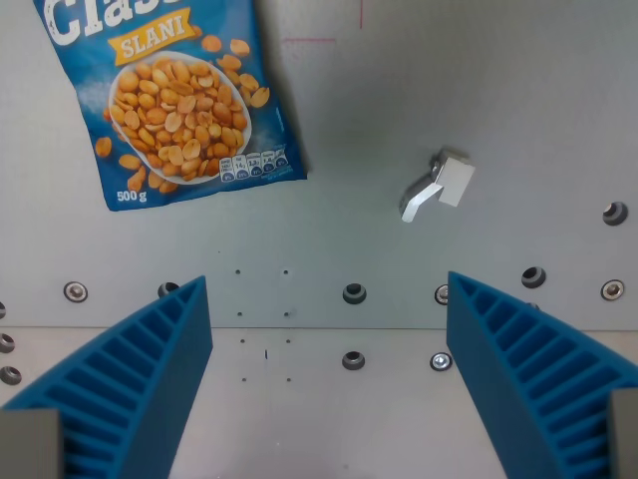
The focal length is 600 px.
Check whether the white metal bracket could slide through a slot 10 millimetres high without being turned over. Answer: No.
